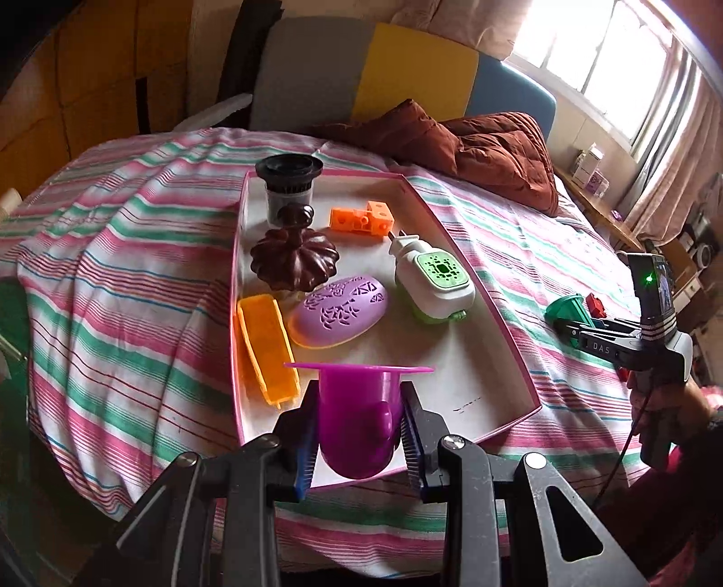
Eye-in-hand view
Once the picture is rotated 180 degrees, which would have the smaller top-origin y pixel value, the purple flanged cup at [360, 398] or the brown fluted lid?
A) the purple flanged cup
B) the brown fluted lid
A
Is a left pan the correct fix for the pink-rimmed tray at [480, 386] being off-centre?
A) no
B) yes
A
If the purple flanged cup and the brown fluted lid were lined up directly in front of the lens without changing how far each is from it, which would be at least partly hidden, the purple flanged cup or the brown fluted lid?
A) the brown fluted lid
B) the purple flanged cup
A
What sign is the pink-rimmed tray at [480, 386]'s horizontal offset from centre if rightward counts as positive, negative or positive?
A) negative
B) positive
B
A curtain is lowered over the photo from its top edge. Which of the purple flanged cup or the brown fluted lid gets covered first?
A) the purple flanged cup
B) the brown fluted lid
B
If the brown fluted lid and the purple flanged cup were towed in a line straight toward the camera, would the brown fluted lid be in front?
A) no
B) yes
A
